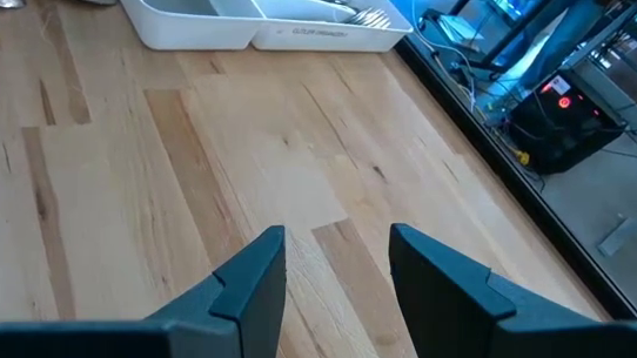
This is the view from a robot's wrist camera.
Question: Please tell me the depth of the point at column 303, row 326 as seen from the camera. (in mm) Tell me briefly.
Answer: Roughly 255 mm.

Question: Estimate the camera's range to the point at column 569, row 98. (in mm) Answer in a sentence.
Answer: The point at column 569, row 98 sits about 2334 mm away.

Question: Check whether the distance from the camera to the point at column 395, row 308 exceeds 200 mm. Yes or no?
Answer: yes

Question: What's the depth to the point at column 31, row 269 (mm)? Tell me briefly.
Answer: Maybe 200 mm.

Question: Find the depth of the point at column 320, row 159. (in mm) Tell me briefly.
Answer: Roughly 363 mm from the viewpoint.

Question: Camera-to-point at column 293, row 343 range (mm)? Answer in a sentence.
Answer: It's roughly 244 mm from the lens.

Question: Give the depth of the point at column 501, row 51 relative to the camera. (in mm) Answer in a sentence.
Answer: I'd say 2823 mm.

